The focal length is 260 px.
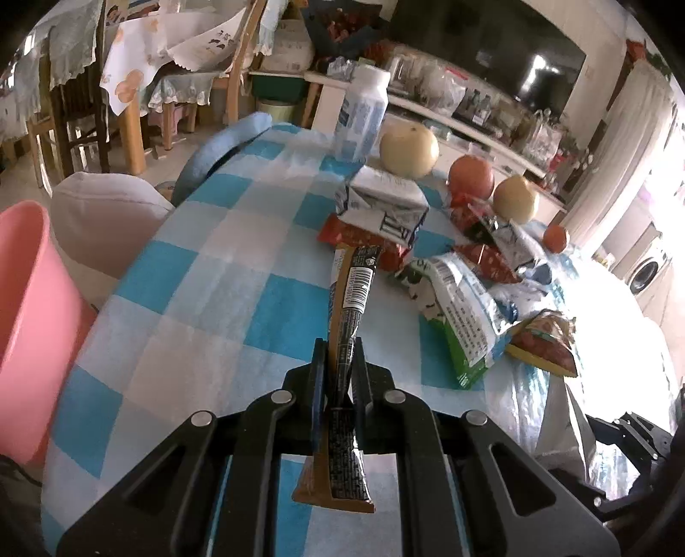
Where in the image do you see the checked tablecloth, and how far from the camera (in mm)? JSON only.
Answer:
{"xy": [206, 274], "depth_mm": 160}

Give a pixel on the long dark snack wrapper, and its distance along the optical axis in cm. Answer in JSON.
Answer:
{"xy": [349, 326], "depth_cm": 11.1}

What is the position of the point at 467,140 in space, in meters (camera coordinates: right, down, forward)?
(0.708, -0.765, 1.167)

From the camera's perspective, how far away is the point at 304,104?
3.696 ft

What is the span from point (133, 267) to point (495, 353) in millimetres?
273

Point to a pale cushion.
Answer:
(107, 223)

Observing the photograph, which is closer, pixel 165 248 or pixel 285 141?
pixel 165 248

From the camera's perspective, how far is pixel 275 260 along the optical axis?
7.23 inches

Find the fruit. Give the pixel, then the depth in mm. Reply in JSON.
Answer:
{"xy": [409, 148], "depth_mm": 295}

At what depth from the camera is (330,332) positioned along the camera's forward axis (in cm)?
11.2

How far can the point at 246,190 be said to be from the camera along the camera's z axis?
0.756 feet

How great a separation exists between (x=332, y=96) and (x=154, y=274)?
123.9cm

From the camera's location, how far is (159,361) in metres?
0.116

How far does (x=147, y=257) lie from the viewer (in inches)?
6.12

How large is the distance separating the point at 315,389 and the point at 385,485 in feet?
0.262

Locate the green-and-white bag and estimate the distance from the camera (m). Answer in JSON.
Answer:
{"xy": [463, 317], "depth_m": 0.160}

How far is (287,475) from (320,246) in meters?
0.161

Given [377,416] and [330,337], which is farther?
[330,337]

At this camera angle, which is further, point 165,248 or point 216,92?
point 216,92

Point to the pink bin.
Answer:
[30,326]

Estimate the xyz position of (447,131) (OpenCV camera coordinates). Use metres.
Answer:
(0.568, -0.771, 1.127)

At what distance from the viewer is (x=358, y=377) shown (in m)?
0.090

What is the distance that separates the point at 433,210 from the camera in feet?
0.970
